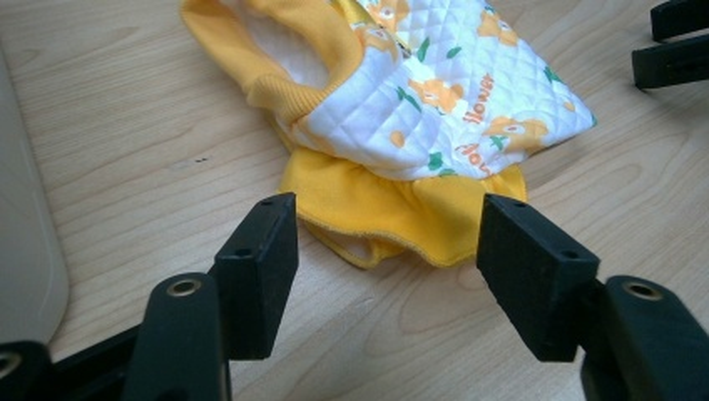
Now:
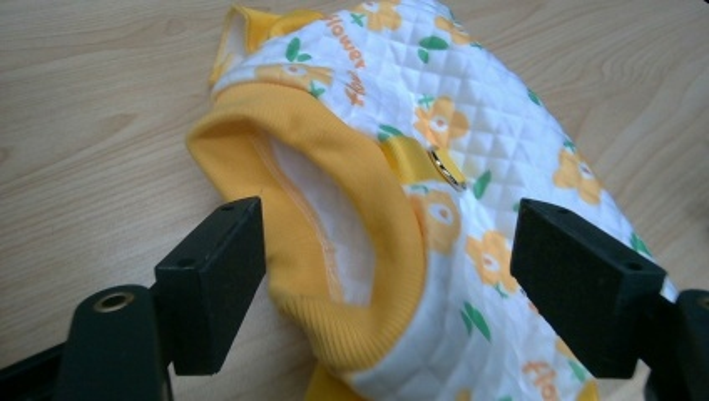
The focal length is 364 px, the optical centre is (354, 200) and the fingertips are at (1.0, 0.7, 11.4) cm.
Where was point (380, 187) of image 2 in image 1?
[330, 24]
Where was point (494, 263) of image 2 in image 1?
[433, 96]
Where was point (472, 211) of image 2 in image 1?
[416, 68]
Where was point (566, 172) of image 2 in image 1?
[487, 26]
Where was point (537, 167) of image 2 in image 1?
[464, 25]
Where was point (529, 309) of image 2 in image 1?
[463, 121]
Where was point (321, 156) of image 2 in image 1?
[285, 14]
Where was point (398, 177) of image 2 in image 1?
[345, 19]
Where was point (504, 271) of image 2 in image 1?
[443, 101]
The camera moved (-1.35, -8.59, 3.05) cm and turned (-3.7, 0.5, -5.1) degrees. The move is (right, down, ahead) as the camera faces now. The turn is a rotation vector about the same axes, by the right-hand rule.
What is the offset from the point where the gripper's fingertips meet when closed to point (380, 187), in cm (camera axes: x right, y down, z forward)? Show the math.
Match in image 1: (330, 24)
Lens distortion: small
Corrected for the turn = (330, 24) rotated by (3.7, -0.5, 5.1) degrees = (343, -8)
Shift in y = -8 - 187 = -195 px
Pixels from centre = -8 - 200 = -208 px
Depth = (focal length × move down - pixels from centre × move ahead) / shift = (364 × (-8.59) - (-208) × 3.05) / (-195) = (-3126.76 - (-634.4)) / (-195) = -2492.36 / (-195) = 12.8 cm
Right of the camera = (x - centre x) × depth / focal length = (380 - 354) × 12.8 / 364 = 0.9 cm
Down from the camera = (y - centre y) × depth / focal length = (187 - 200) × 12.8 / 364 = -0.5 cm
Offset = (right, down, depth) - fingertips = (0.9, -0.5, 12.8) - (1.0, 0.7, 11.4) = (-0.1, -1.2, 1.4) cm
Would closing now pinch that exact spot? no
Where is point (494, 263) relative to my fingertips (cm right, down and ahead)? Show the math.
Match in image 1: (433, 96)
Lens distortion: small
Corrected for the turn = (433, 96) rotated by (3.7, -0.5, 5.1) degrees = (441, 78)
Shift in y = 78 - 263 = -185 px
Pixels from centre = 78 - 200 = -122 px
Depth = (focal length × move down - pixels from centre × move ahead) / shift = (364 × (-8.59) - (-122) × 3.05) / (-185) = (-3126.76 - (-372.1)) / (-185) = -2754.66 / (-185) = 14.9 cm
Right of the camera = (x - centre x) × depth / focal length = (494 - 354) × 14.9 / 364 = 5.7 cm
Down from the camera = (y - centre y) × depth / focal length = (263 - 200) × 14.9 / 364 = 2.6 cm
Offset = (right, down, depth) - fingertips = (5.7, 2.6, 14.9) - (1.0, 0.7, 11.4) = (4.7, 1.9, 3.5) cm
Would closing now pinch that exact spot? no
